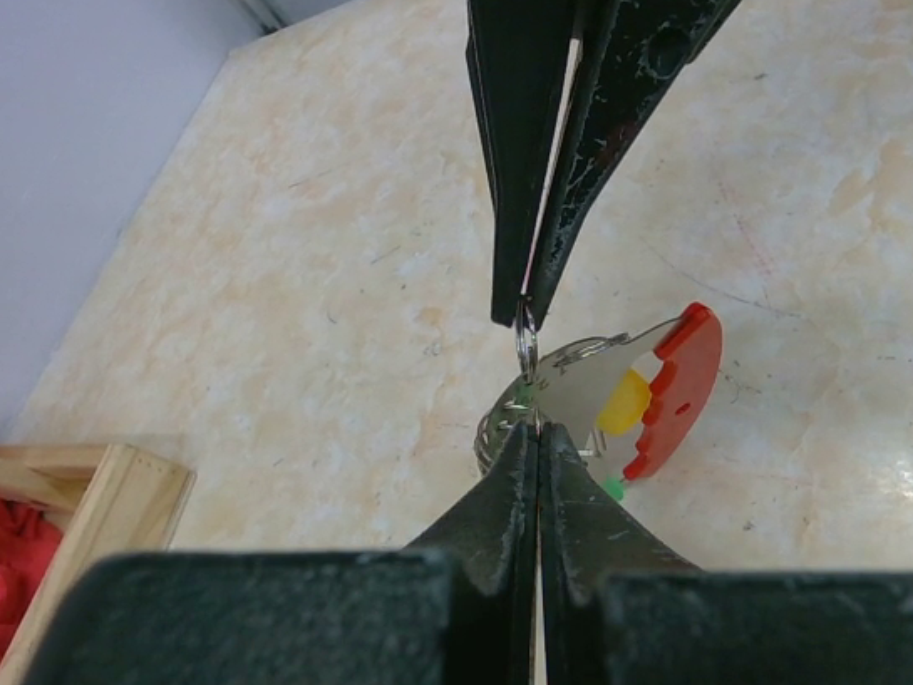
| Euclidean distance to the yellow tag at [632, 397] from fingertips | 6 cm |
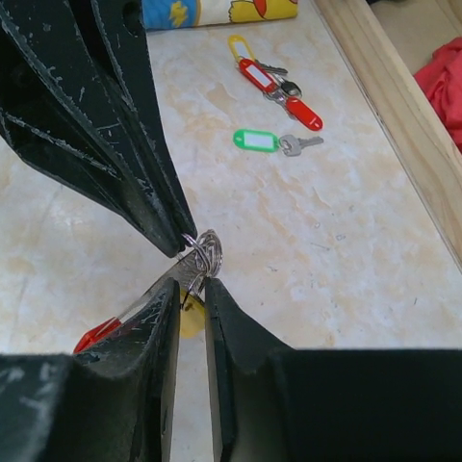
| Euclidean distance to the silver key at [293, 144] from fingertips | 28 cm |
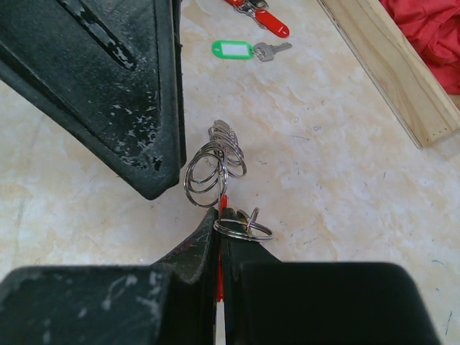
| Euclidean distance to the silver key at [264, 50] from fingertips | 24 cm |
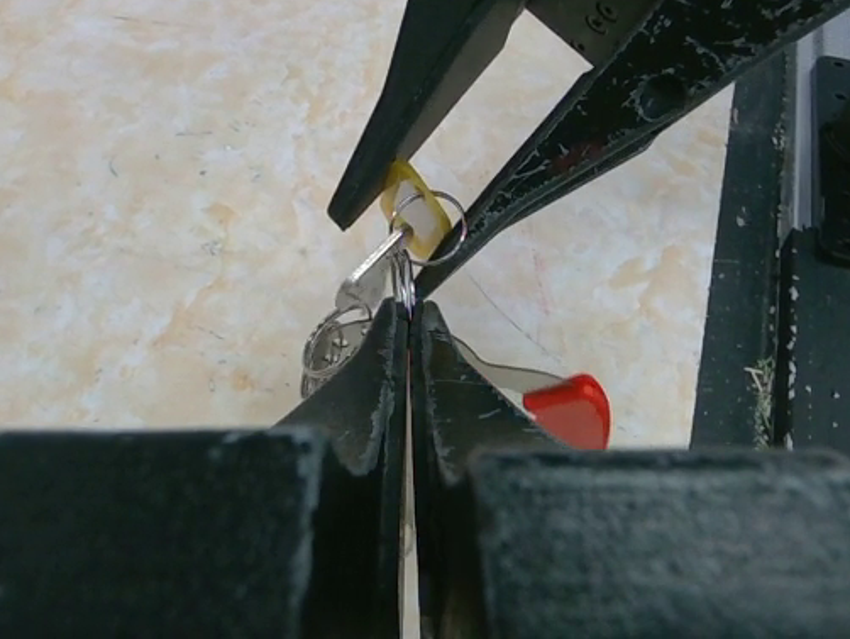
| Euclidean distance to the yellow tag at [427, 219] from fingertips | 2 cm |
